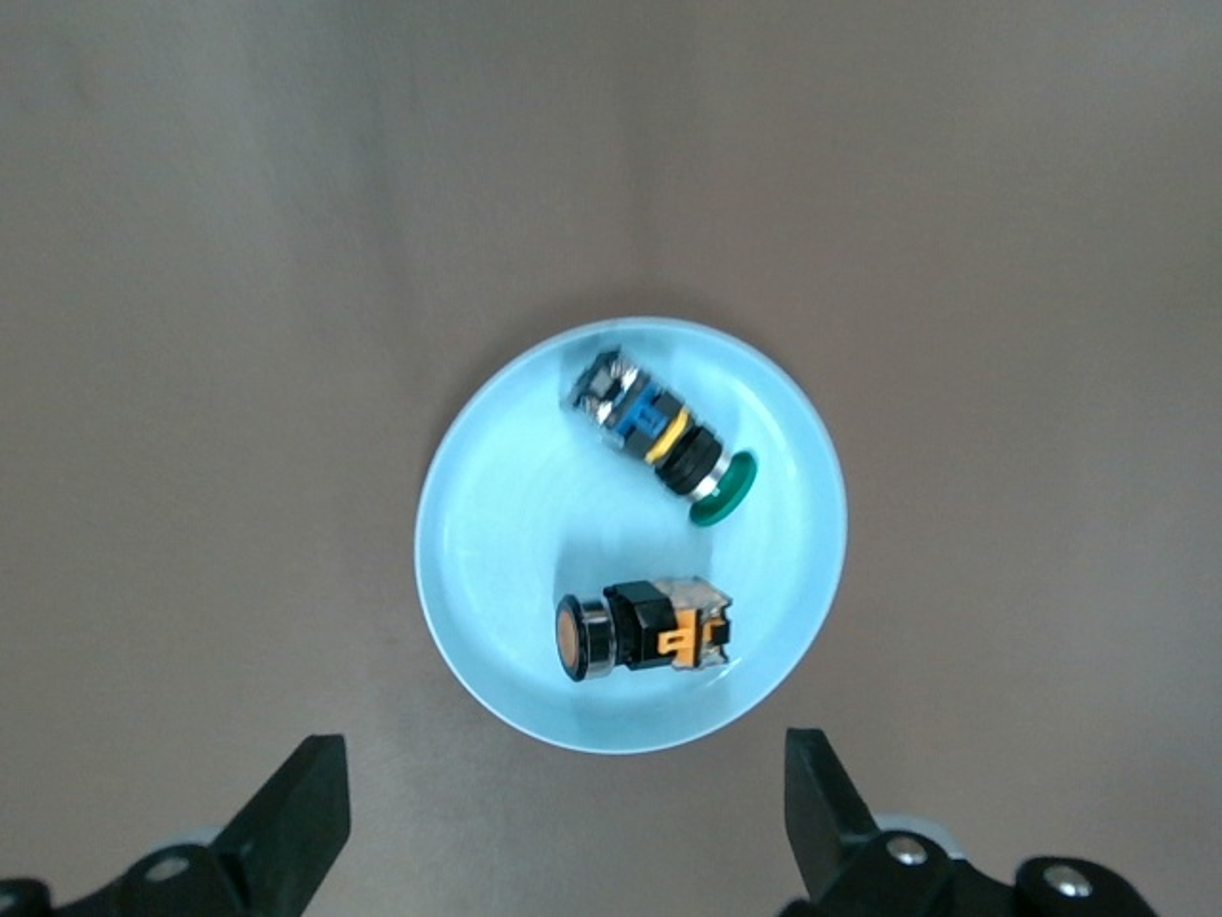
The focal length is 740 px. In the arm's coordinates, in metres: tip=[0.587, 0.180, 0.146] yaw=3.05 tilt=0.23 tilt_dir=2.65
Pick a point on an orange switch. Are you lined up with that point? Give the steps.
Orange switch: pixel (646, 635)
Where the gripper would land: (515, 553)
Offset right in the image ≈ 0.047 m
Offset up in the image ≈ -0.026 m
Image right, in the arm's axes = (cos(yaw), sin(yaw)) = (cos(3.05), sin(3.05)) = (-0.996, 0.091)
Image up, in the arm's axes = (-sin(yaw), cos(yaw)) = (-0.091, -0.996)
Move = offset right × image right + offset up × image up = 0.047 × (-0.996, 0.091) + (-0.026) × (-0.091, -0.996) = (-0.044, 0.030) m
Goal = tip + move = (0.587, 0.180) + (-0.044, 0.030) = (0.543, 0.210) m
Length of the move = √((-0.044)² + 0.030²) = 0.053 m
Lined up (within 0.02 m)? 0.053 ≥ 0.02, so no
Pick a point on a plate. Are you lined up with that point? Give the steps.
Plate: pixel (501, 553)
Where the gripper would land: (515, 553)
Offset right in the image ≈ -0.006 m
Offset up in the image ≈ 0.000 m
Image right, in the arm's axes = (cos(yaw), sin(yaw)) = (cos(3.05), sin(3.05)) = (-0.996, 0.091)
Image up, in the arm's axes = (-sin(yaw), cos(yaw)) = (-0.091, -0.996)
Move = offset right × image right + offset up × image up = -0.006 × (-0.996, 0.091) + 0.000 × (-0.091, -0.996) = (0.006, -0.001) m
Goal = tip + move = (0.587, 0.180) + (0.006, -0.001) = (0.593, 0.179) m
Length of the move = √(0.006² + (-0.001)²) = 0.006 m
Lined up (within 0.02 m)? 0.006 < 0.02, so yes
